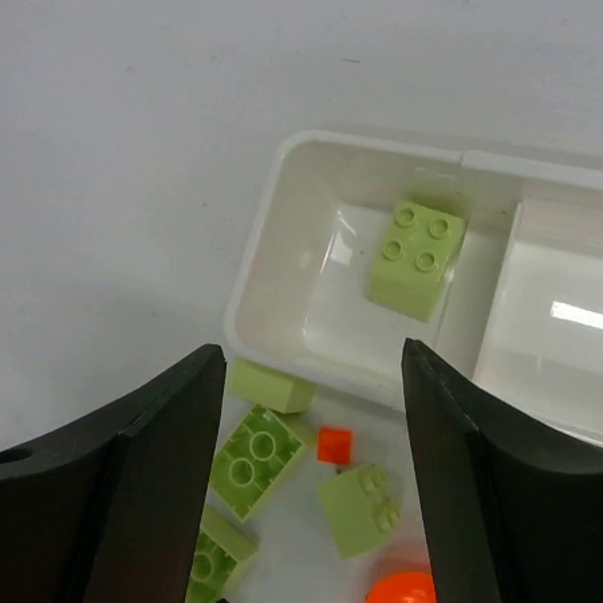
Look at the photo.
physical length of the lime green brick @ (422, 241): 0.048 m
